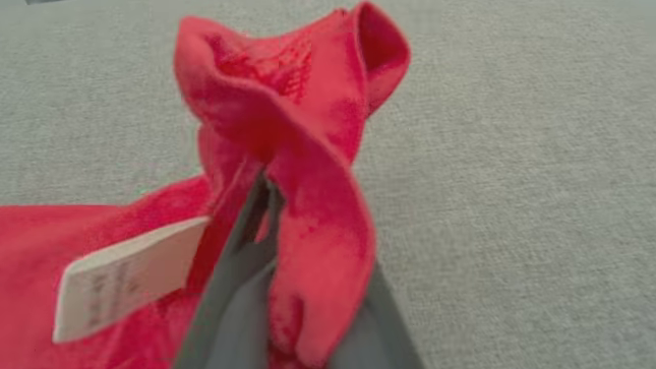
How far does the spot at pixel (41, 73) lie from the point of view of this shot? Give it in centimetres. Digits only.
28.0
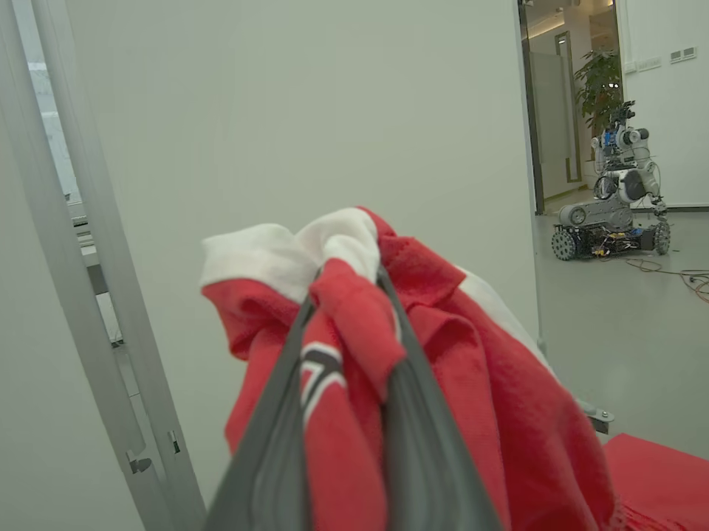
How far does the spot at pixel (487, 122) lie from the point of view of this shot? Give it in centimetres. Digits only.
86.7
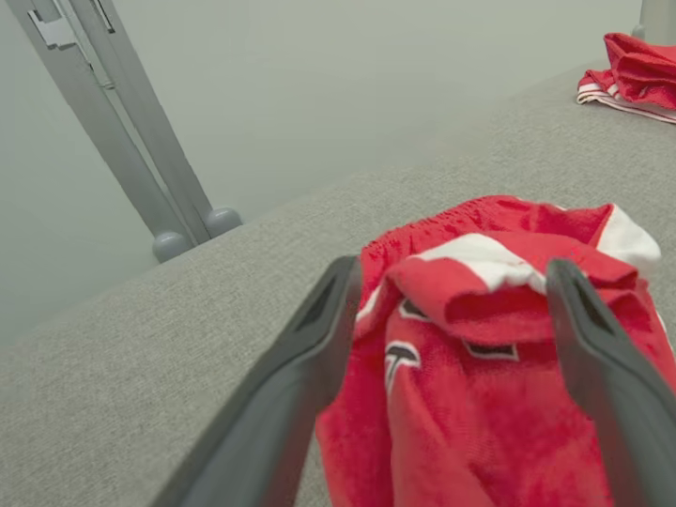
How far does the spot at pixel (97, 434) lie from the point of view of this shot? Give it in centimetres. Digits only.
23.2
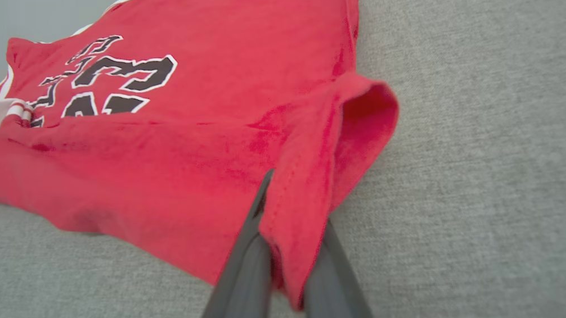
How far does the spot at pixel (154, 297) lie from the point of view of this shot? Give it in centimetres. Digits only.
11.4
